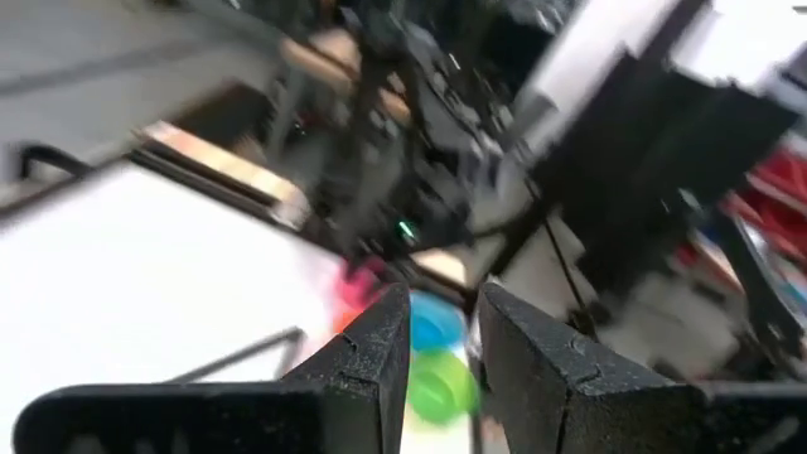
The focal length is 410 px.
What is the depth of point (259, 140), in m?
2.425
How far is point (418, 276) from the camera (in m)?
0.864
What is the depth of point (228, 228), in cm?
76.0
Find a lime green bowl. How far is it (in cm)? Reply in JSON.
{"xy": [441, 392], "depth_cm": 65.6}
